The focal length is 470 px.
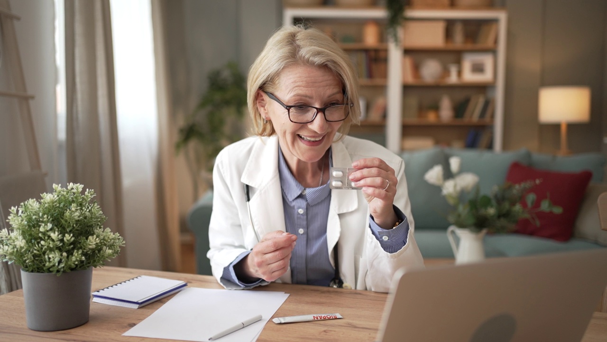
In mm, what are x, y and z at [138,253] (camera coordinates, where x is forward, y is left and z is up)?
(3178, 1126, -561)

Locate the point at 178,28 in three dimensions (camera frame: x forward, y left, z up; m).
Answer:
(4.71, 1.26, 1.44)

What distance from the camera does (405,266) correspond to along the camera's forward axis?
45.7 inches

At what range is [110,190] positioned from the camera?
2.57 m

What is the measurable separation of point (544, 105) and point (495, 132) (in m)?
0.52

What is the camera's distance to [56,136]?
223cm

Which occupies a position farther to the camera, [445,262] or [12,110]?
[445,262]

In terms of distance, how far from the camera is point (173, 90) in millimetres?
4699

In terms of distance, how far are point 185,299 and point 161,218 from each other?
8.58 feet

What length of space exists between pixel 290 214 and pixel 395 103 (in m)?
3.51

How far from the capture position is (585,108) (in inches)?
166

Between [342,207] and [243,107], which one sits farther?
[243,107]

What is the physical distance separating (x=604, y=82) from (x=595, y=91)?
11 cm

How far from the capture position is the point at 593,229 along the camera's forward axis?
2736mm

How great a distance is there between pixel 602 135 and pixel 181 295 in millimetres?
5110

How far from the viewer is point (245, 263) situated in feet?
3.74

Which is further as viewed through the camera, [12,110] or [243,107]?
[243,107]

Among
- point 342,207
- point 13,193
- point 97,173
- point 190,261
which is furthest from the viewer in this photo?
point 190,261

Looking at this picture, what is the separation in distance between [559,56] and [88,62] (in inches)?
179

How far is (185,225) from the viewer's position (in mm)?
4875

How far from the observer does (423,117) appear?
4898 millimetres

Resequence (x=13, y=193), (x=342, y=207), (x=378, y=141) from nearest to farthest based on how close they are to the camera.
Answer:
1. (x=342, y=207)
2. (x=13, y=193)
3. (x=378, y=141)

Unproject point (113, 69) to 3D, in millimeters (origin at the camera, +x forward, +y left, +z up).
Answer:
(2598, 1058, 567)
